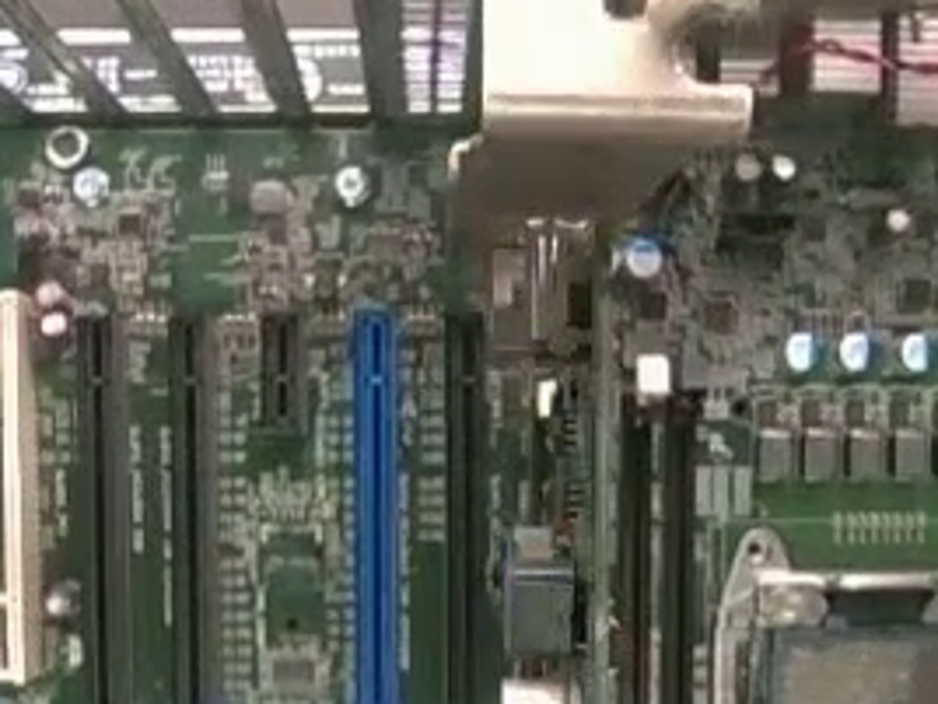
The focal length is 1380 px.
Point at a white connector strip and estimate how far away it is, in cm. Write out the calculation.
Location: (12, 492)
Edges: (4, 291), (13, 684)
Span in the image = √((13 − 4)² + (684 − 291)²) = 393 px
Actual span ≈ 8.5 cm
Distance from the camera = focal length × actual span ÷ span in the image = 1380 × 8.5 ÷ 393 = 29.8 cm
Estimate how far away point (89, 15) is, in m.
0.24
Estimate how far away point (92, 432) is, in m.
0.31
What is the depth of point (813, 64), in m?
0.28
